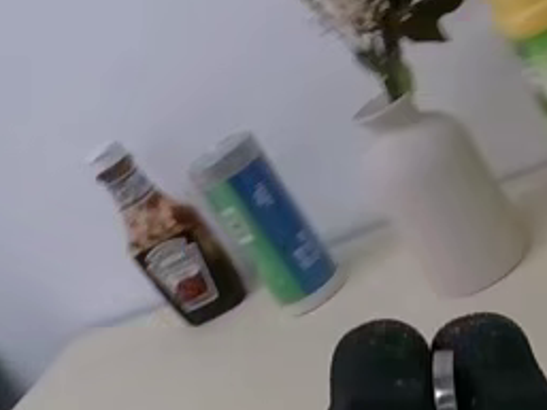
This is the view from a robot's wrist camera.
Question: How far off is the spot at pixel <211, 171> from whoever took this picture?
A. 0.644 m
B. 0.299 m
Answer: A

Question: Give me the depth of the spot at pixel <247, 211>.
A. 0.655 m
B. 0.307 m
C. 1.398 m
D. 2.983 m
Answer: A

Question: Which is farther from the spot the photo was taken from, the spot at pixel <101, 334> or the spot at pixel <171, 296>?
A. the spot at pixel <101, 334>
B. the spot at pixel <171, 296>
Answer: A

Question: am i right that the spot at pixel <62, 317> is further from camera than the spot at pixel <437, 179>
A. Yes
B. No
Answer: A

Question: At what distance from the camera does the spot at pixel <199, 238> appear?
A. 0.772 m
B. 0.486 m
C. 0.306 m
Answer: A

